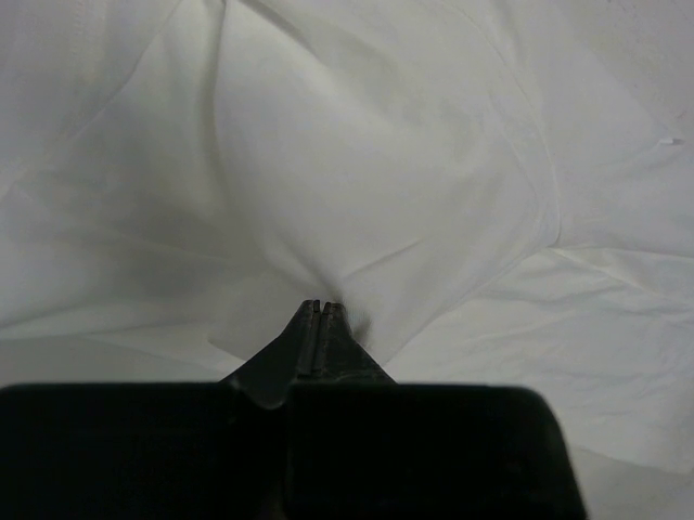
- What's the distance from my viewpoint to the spot at pixel (166, 252)?
(1) 31.5 centimetres
(2) 20.7 centimetres
(3) 13.6 centimetres
- 2
- The spot at pixel (402, 18) closer than 9.2 centimetres to the lens?
(1) Yes
(2) No
- 2
- What's the as-the-crow-flies distance from the spot at pixel (402, 18) to the spot at pixel (486, 256)?
(1) 35.6 centimetres
(2) 13.6 centimetres
(3) 22.0 centimetres
- 2
- What's the distance to the spot at pixel (486, 256) from the camera position?
(1) 25.0 centimetres
(2) 12.9 centimetres
- 1
- Less than 10 centimetres from the camera: is that where the spot at pixel (95, 234) is?
(1) No
(2) Yes
- 1
- Estimate the camera's range to the spot at pixel (600, 472).
(1) 42.9 centimetres
(2) 90.5 centimetres
(3) 191.0 centimetres
(4) 20.3 centimetres
- 1
